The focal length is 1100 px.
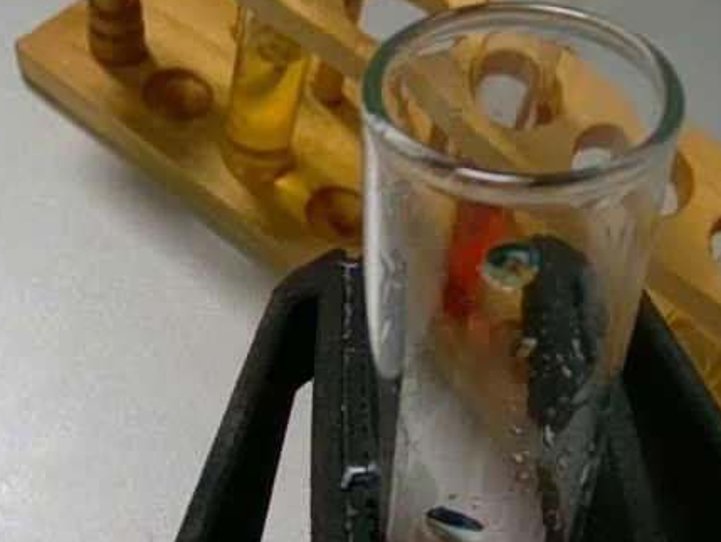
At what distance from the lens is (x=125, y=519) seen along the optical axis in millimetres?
244

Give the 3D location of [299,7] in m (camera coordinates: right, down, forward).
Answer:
(-0.012, -0.052, 0.222)

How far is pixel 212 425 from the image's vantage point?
261mm

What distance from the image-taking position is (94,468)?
24.9cm

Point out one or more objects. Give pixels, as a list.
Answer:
- tube (498, 384)

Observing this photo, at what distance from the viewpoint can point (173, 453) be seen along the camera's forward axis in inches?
10.05

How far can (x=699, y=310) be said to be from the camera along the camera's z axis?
200mm

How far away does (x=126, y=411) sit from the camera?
0.260 metres

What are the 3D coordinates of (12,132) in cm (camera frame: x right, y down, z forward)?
(-9.5, -3.8, 30.2)

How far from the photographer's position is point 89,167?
11.80 inches

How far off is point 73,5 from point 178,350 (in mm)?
109

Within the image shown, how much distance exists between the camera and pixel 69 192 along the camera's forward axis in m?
0.294

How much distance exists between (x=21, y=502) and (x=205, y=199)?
92 mm

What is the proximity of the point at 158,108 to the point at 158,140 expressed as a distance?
0.039ft
